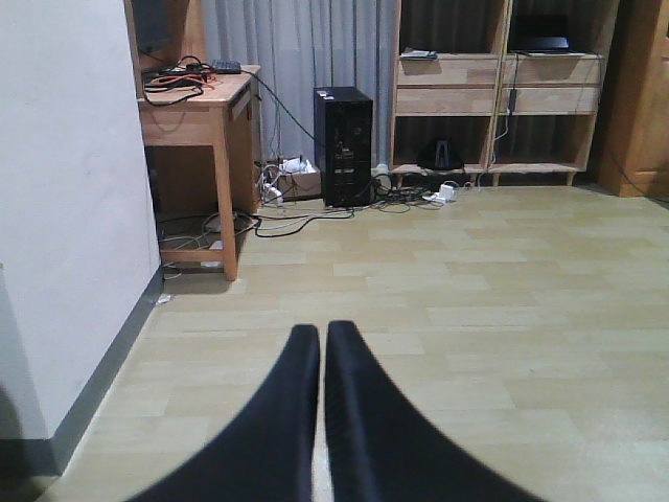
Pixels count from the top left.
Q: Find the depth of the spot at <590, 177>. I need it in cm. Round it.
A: Roughly 333cm
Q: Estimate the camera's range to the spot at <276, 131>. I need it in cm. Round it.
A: Roughly 346cm
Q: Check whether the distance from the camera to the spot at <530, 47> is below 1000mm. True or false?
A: False
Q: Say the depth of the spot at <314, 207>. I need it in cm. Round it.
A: Roughly 293cm
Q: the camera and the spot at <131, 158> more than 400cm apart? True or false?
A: False
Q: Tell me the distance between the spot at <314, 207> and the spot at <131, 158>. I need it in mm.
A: Roughly 1348mm
